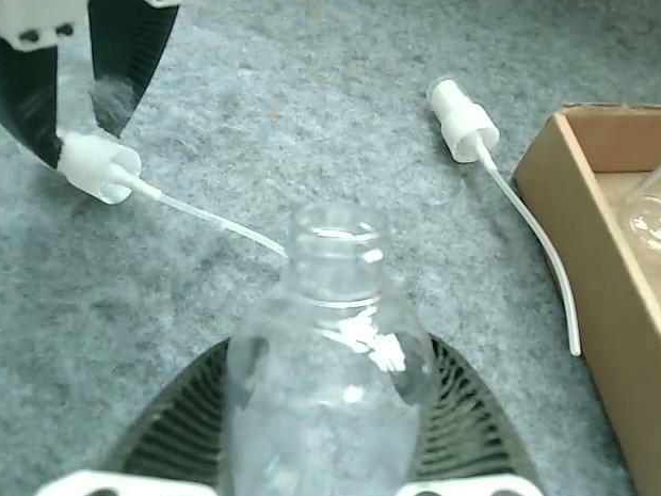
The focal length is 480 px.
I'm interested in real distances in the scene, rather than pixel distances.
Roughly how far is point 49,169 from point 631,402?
9.39 inches

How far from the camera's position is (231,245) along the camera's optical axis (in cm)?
19.5

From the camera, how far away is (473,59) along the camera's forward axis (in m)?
0.276

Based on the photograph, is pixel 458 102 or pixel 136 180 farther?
pixel 458 102

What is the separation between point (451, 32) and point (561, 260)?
162 mm

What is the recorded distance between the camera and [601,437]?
0.176 m

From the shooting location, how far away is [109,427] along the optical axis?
157 mm

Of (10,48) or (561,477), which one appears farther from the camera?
(561,477)

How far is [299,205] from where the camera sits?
20.9 cm

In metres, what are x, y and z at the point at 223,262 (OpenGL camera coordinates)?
(-0.042, -0.006, -0.191)

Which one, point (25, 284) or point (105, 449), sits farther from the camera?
point (25, 284)

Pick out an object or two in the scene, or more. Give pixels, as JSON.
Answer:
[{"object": "uncapped bottle", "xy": [333, 301]}]

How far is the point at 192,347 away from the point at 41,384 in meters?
0.048

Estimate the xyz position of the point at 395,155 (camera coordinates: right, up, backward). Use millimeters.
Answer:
(31, 45, -231)

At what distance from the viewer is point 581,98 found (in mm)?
271

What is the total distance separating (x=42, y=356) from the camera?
16.5cm

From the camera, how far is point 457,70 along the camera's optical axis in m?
0.269

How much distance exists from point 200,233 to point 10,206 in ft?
0.241
